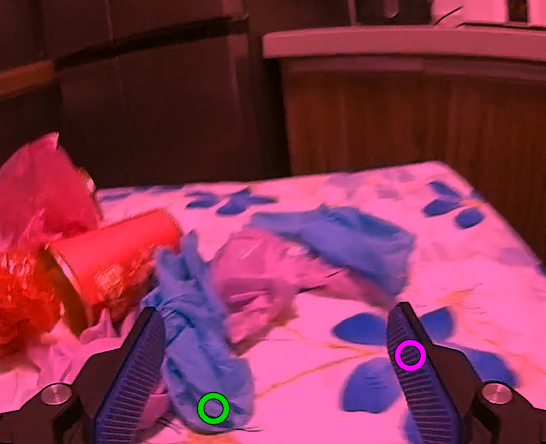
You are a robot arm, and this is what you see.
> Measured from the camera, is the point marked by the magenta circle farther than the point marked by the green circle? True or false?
False
